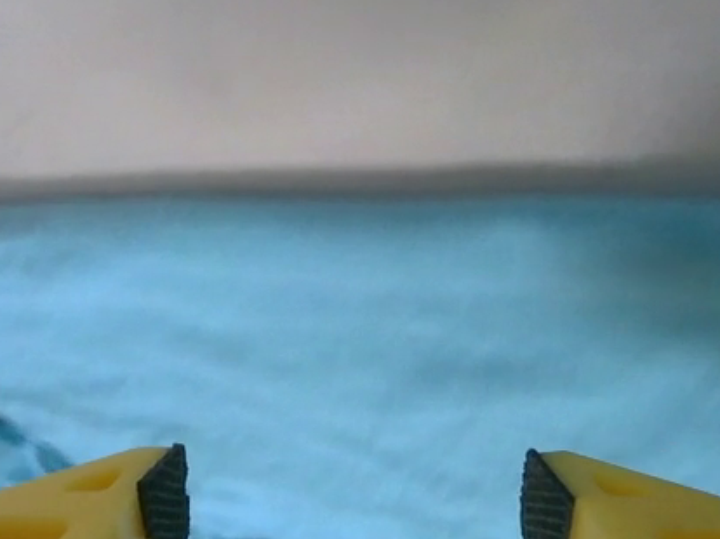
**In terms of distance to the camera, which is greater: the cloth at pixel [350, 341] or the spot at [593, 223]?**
cloth at pixel [350, 341]

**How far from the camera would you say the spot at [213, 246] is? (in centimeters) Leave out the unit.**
14

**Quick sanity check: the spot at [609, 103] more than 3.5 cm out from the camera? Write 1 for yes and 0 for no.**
1

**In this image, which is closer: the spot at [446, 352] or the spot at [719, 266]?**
spot at [719, 266]

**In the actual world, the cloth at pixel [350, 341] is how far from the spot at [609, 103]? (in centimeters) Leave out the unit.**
7

